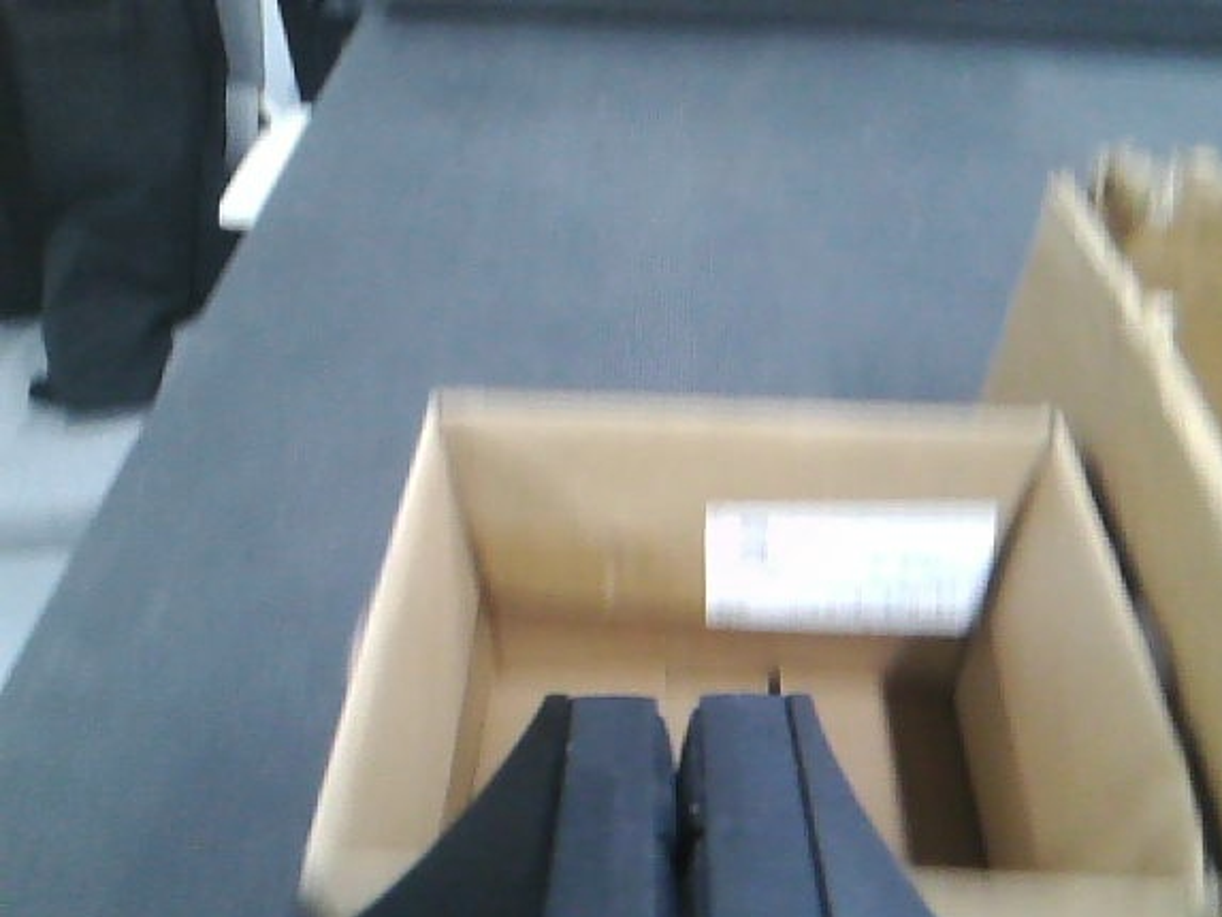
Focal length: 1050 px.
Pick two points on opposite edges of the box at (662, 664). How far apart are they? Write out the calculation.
Real size ≈ 19.4 cm
Edges: (365, 624), (1174, 733)
Size in the image = √((1174 - 365)² + (733 - 624)²) = 816 px
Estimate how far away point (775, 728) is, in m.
0.092
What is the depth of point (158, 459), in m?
0.509
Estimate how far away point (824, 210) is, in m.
0.688
